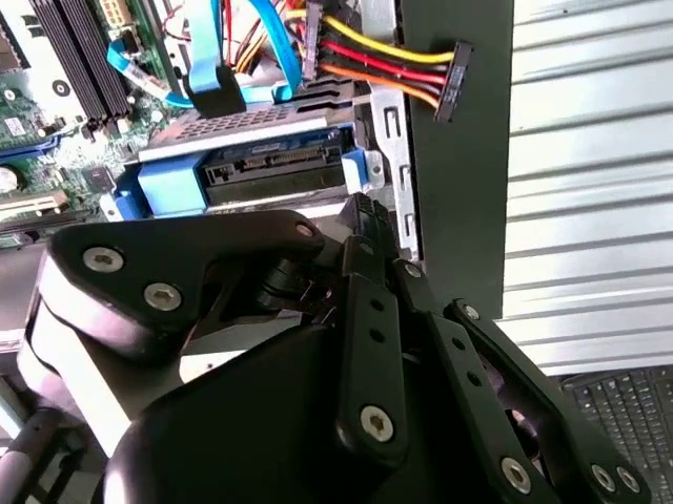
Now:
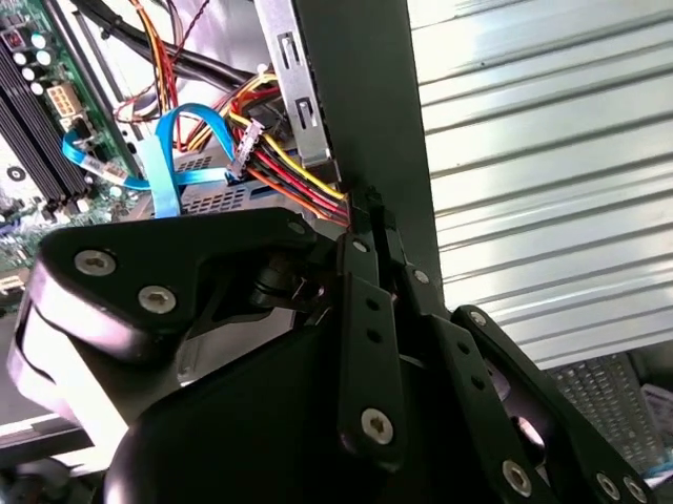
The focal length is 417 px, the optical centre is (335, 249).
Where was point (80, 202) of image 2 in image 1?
[120, 121]
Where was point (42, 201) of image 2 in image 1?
[83, 120]
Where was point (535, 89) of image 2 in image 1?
[630, 43]
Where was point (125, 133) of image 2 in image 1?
[173, 56]
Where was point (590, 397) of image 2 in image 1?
[629, 414]
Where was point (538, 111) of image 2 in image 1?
[629, 71]
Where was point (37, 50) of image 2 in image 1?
out of view
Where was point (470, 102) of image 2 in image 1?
[551, 53]
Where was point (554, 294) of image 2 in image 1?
[613, 289]
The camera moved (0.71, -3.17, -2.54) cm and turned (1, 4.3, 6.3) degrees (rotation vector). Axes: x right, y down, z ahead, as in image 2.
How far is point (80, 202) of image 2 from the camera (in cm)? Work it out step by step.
Match in image 1: (120, 121)
Lens distortion: small
Corrected for the turn = (120, 121) rotated by (-1, -4.3, -6.3) degrees = (67, 150)
Parallax in y = 150 - 202 = -52 px
Pixels from centre = 150 - 249 = -99 px
Depth = (focal length · move down - pixels from centre · move ahead) / parallax = (417 · (-3.17) - (-99) · (-2.54)) / (-52) = (-1321.89 - 251.46) / (-52) = -1573.35 / (-52) = 30.3 cm
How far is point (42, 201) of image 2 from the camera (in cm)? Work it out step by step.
Match in image 1: (83, 120)
Lens distortion: small
Corrected for the turn = (83, 120) rotated by (-1, -4.3, -6.3) degrees = (26, 153)
Parallax in y = 153 - 201 = -48 px
Pixels from centre = 153 - 249 = -96 px
Depth = (focal length · move down - pixels from centre · move ahead) / parallax = (417 · (-3.17) - (-96) · (-2.54)) / (-48) = (-1321.89 - 243.84) / (-48) = -1565.73 / (-48) = 32.6 cm
